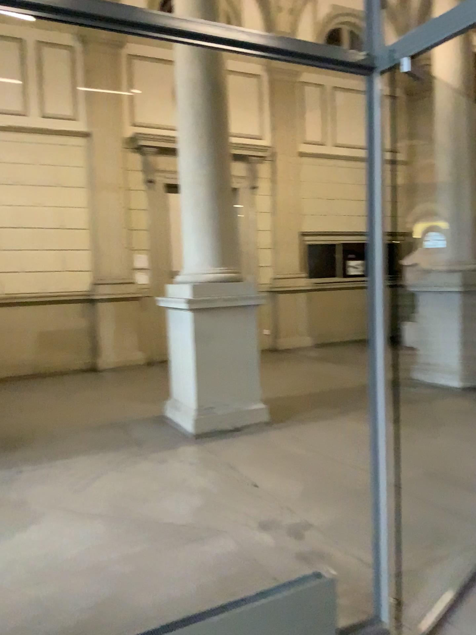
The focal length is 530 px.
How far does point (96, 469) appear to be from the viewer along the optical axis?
4211mm

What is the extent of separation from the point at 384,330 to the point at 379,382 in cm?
22

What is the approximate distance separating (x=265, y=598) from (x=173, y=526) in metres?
1.53

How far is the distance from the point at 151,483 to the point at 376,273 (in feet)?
8.60

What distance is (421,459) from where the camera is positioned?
13.7 ft

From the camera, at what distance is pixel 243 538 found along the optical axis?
3051 mm

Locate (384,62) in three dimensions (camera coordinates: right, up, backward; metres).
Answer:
(0.55, 0.97, -2.01)

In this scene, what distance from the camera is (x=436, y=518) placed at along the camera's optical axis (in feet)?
10.5

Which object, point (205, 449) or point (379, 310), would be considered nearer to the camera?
point (379, 310)

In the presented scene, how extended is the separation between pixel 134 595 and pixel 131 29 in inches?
94.9

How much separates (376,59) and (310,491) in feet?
9.00

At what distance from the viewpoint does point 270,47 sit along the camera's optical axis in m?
1.87

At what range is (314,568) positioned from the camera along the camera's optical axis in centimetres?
271

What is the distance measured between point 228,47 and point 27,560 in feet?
9.01

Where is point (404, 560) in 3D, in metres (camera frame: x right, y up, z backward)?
(0.85, -1.27, -2.73)

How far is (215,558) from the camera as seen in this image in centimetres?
284

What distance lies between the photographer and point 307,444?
4629mm

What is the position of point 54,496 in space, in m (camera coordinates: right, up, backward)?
(-1.30, -1.27, -3.71)

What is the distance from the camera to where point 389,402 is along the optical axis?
2143mm

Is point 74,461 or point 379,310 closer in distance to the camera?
point 379,310
